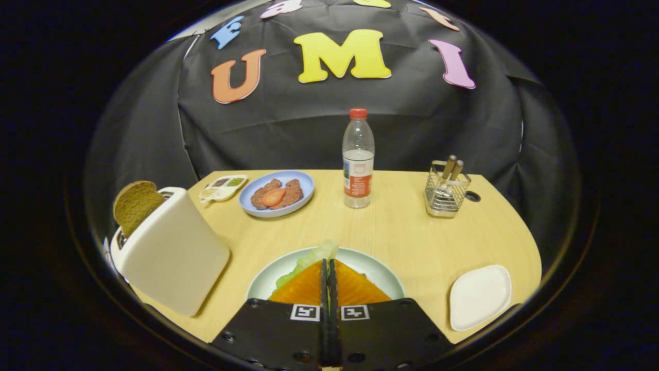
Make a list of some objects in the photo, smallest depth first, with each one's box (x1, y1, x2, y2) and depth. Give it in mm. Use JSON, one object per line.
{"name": "light green plate", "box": [246, 247, 406, 299], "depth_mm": 180}
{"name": "clear plastic bottle", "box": [342, 109, 375, 208], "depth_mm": 296}
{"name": "metal wire basket", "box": [425, 160, 471, 217], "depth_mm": 302}
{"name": "brown meat patty", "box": [251, 179, 282, 210], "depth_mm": 396}
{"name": "brown meat patty", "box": [270, 179, 303, 210], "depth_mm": 418}
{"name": "white divided dish", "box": [199, 175, 247, 203], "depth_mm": 445}
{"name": "blue plate", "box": [239, 171, 315, 218], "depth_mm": 460}

